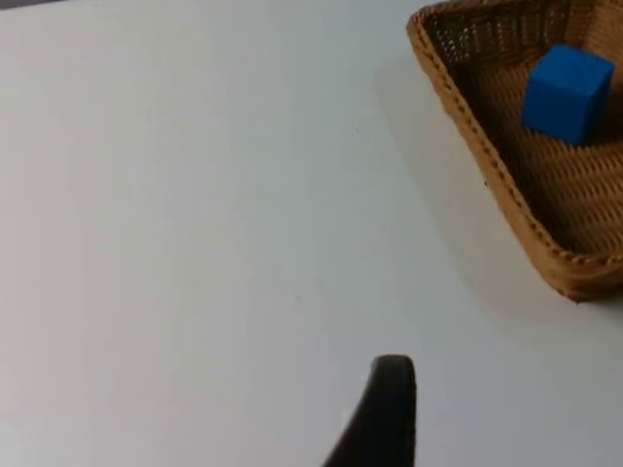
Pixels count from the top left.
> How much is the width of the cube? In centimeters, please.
6.2 centimeters wide.
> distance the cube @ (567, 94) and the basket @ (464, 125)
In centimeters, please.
approx 9.0 centimeters
